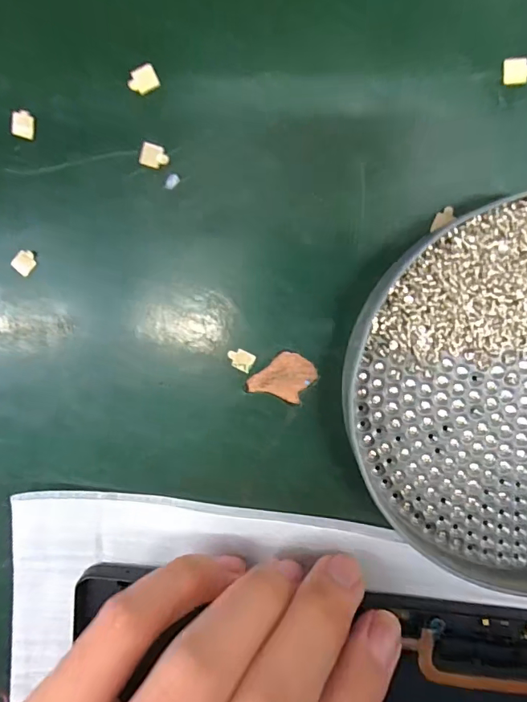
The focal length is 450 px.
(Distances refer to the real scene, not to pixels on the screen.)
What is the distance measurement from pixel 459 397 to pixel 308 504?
0.058 m

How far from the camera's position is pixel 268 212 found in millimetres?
137

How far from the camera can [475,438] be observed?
0.447 ft

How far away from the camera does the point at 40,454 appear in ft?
0.492

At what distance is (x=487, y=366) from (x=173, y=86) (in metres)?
0.125

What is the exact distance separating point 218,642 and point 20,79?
166mm

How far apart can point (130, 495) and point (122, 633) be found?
45 mm

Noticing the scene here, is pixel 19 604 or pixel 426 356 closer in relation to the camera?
pixel 426 356

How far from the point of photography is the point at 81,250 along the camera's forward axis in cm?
14.1

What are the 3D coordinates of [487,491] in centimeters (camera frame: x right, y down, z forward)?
(6.9, 4.4, 13.9)

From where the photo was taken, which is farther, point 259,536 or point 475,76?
point 259,536

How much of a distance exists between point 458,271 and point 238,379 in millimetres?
73

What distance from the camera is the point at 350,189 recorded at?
0.136 meters

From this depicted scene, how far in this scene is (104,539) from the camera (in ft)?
0.500

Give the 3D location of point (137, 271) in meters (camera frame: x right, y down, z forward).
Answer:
(-0.040, -0.025, 0.141)

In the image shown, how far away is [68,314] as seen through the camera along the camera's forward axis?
14.5cm

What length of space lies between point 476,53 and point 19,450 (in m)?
0.187

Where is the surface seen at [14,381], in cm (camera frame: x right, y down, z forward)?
(-8.2, 1.0, 14.8)

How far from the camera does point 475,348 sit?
0.432 ft

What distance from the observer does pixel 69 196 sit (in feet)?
0.455
